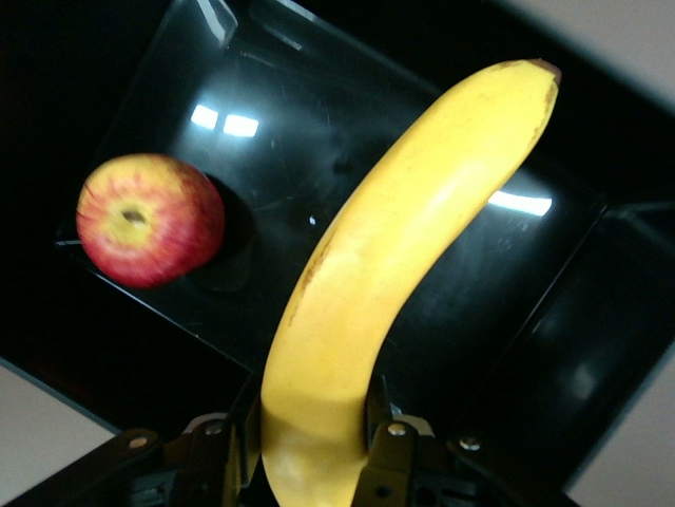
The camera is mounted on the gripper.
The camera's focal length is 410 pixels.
How far away from the viewer does the banana seen at (390, 285) sit?
[A] 11.8 centimetres [B] 25.7 centimetres [C] 122.7 centimetres [D] 56.2 centimetres
Answer:
[A] 11.8 centimetres
How far away from the viewer does the point at (72, 131) sit?
[A] 23.9 centimetres [B] 34.0 centimetres [C] 69.3 centimetres [D] 48.6 centimetres
Answer:
[A] 23.9 centimetres
How far away from the viewer does the apple seen at (151, 219) sit?
[A] 20.3 centimetres [B] 10.3 centimetres
Answer:
[A] 20.3 centimetres
How far away from the viewer does the box seen at (590, 349) sit?
[A] 45.4 centimetres [B] 19.9 centimetres [C] 13.2 centimetres [D] 30.1 centimetres
Answer:
[B] 19.9 centimetres
How far away from the viewer does the point at (60, 459) sit?
[A] 71.9 centimetres [B] 29.8 centimetres [C] 111.7 centimetres [D] 46.3 centimetres
Answer:
[B] 29.8 centimetres
How far away from the viewer does the point at (400, 153) sit?
[A] 6.2 centimetres [B] 12.1 centimetres
Answer:
[B] 12.1 centimetres
What depth would a depth sensor at the camera report for the point at (532, 72)?
[A] 11.5 centimetres [B] 18.2 centimetres
Answer:
[A] 11.5 centimetres
For the log: distance between the banana seen at (390, 285) and the apple seen at (151, 219)?
[A] 28.0 centimetres [B] 14.1 centimetres
Answer:
[B] 14.1 centimetres
